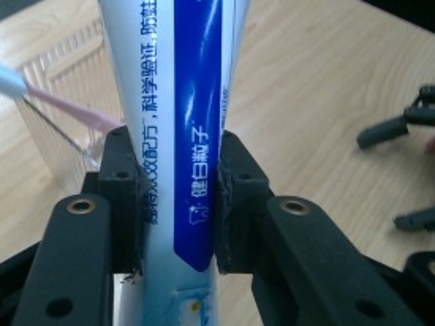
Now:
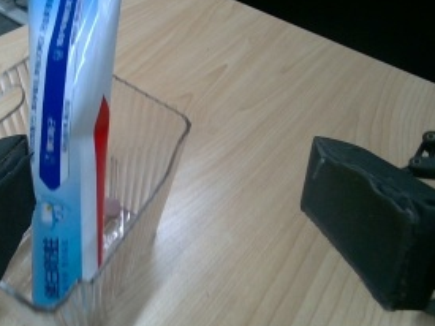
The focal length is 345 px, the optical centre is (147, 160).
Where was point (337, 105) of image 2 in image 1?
[355, 62]
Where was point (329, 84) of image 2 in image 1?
[350, 43]
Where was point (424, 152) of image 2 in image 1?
[420, 103]
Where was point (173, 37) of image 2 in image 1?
out of view
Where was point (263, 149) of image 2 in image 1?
[282, 98]
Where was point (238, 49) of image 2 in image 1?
[268, 8]
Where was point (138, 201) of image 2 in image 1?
hidden
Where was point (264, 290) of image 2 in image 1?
hidden
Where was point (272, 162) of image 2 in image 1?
[289, 109]
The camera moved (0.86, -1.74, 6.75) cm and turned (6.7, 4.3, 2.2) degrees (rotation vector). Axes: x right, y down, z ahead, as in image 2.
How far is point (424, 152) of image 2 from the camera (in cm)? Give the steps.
Match in image 1: (420, 103)
Lens distortion: small
Without the rotation = (420, 103) rotated by (-6.7, -4.3, -2.2) degrees = (376, 137)
Disparity in x = 376 - 424 = -48 px
Pixels from centre = 376 - 147 = 229 px
Depth = (focal length * move right - pixels from centre * move ahead) / disparity = (345 * 0.86 - 229 * 6.75) / (-48) = (296.7 - 1545.75) / (-48) = -1249.05 / (-48) = 26.0 cm
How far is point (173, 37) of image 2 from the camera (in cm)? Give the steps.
Match in image 1: out of view, so can't triangulate
Depth by eye ≈ 41.6 cm
